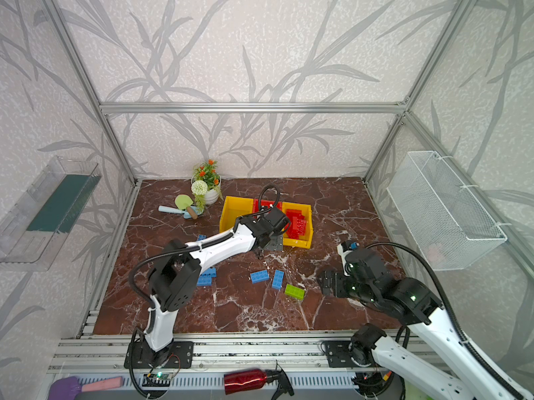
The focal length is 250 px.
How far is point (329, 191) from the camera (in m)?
1.192
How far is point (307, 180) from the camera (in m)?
1.234
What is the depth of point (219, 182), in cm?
106.6
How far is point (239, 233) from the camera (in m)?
0.602
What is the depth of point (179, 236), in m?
1.032
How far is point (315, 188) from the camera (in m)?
1.197
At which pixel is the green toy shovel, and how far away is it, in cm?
(182, 202), 113.6 cm
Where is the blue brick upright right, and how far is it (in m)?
(276, 283), 0.881 m
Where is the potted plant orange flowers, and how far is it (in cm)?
(206, 184), 101.1 cm
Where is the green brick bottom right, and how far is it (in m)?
(291, 290), 0.866 m
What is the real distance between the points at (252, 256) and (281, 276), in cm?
13.7
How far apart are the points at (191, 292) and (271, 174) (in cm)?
85.4
